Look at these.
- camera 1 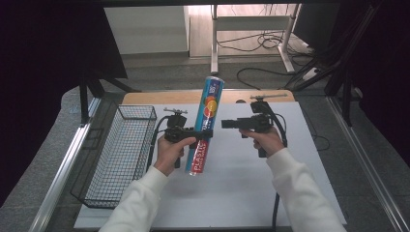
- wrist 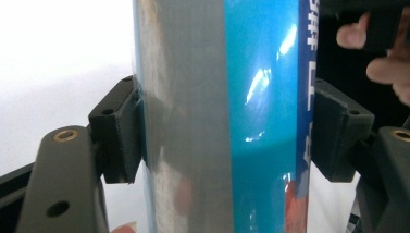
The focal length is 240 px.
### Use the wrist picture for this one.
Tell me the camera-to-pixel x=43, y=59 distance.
8.4 in.

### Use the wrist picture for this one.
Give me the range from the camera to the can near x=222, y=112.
2.7 in.

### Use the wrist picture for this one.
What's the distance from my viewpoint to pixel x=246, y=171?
2.8 in.

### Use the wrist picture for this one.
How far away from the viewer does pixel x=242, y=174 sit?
2.8 in.

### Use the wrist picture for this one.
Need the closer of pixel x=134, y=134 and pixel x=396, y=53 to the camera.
Pixel x=134, y=134.

